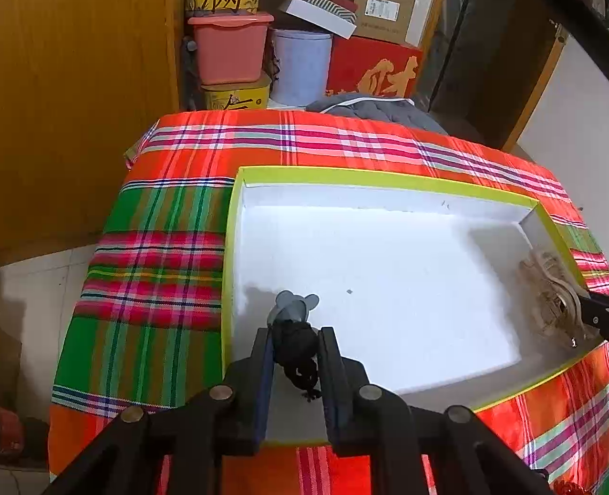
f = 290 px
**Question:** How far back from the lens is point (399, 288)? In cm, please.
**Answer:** 17.3 cm

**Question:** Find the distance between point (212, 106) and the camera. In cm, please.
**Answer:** 72.5 cm

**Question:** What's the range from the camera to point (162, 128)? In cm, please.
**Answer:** 25.3 cm

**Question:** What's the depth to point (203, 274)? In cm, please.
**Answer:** 16.3 cm

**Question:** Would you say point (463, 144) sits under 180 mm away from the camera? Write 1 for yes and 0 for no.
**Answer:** 0

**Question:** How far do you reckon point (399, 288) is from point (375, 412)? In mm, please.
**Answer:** 113 mm

